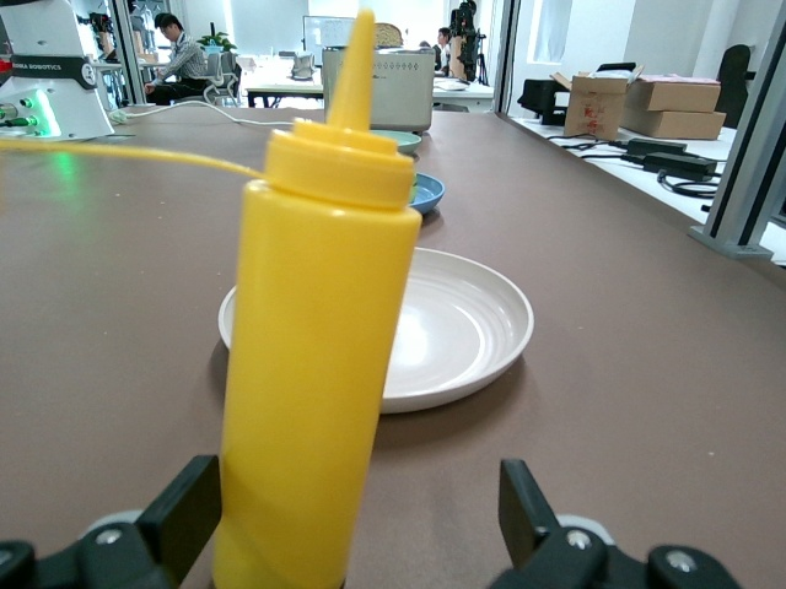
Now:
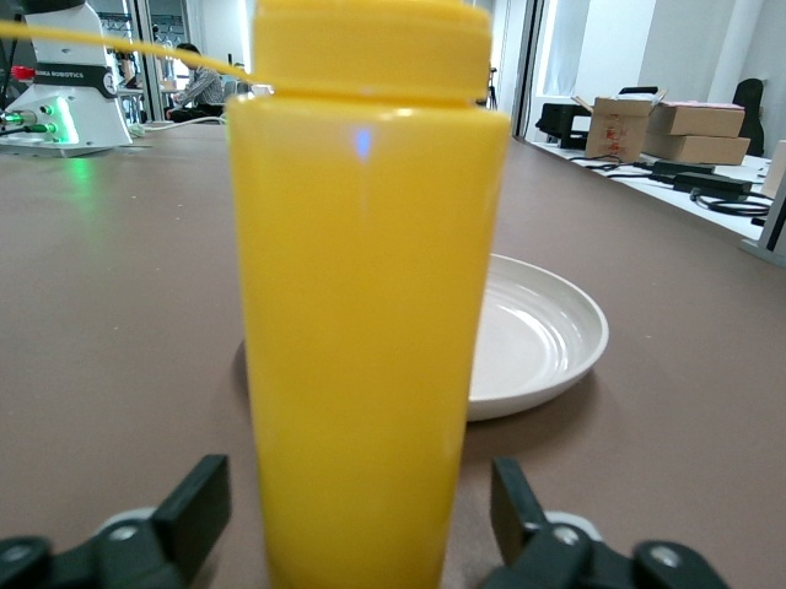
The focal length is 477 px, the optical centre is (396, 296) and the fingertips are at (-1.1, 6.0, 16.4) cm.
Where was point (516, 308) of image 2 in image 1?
[462, 304]
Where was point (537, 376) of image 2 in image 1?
[470, 368]
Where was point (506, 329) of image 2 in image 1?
[452, 324]
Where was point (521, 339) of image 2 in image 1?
[463, 333]
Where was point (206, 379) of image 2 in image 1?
[186, 378]
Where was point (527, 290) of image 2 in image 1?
[473, 287]
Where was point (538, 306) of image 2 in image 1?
[481, 301]
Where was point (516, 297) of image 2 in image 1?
[463, 293]
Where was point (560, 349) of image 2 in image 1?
[493, 343]
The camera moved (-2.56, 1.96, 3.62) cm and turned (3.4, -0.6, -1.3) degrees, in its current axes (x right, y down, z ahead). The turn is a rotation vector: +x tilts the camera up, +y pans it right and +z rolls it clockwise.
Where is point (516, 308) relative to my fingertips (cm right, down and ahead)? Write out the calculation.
In image 1: (462, 304)
Lens distortion: small
Corrected for the turn = (462, 304) rotated by (-3.4, 0.6, 1.3) degrees = (467, 334)
Disparity in x = 467 - 516 = -49 px
Pixels from centre = 467 - 396 = 71 px
Depth = (focal length * move right - pixels from centre * move ahead) / disparity = (477 * (-2.56) - 71 * 3.62) / (-49) = (-1221.12 - 257.02) / (-49) = -1478.14 / (-49) = 30.2 cm
Right of the camera = (x - centre x) * depth / focal length = (516 - 396) * 30.2 / 477 = 7.6 cm
Down from the camera = (y - centre y) * depth / focal length = (308 - 296) * 30.2 / 477 = 0.8 cm
From the fingertips = (right, down, depth) - fingertips = (7.6, 0.8, 30.2) - (-1.1, 6.0, 16.4) = (8.7, -5.2, 13.8) cm
Between the fingers? no
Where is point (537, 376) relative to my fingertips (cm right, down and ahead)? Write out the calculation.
In image 1: (470, 368)
Lens distortion: small
Corrected for the turn = (470, 368) rotated by (-3.4, 0.6, 1.3) degrees = (474, 399)
Disparity in x = 474 - 537 = -63 px
Pixels from centre = 474 - 396 = 78 px
Depth = (focal length * move right - pixels from centre * move ahead) / disparity = (477 * (-2.56) - 78 * 3.62) / (-63) = (-1221.12 - 282.36) / (-63) = -1503.48 / (-63) = 23.9 cm
Right of the camera = (x - centre x) * depth / focal length = (537 - 396) * 23.9 / 477 = 7.1 cm
Down from the camera = (y - centre y) * depth / focal length = (376 - 296) * 23.9 / 477 = 4.0 cm
From the fingertips = (right, down, depth) - fingertips = (7.1, 4.0, 23.9) - (-1.1, 6.0, 16.4) = (8.2, -2.0, 7.5) cm
Between the fingers? no
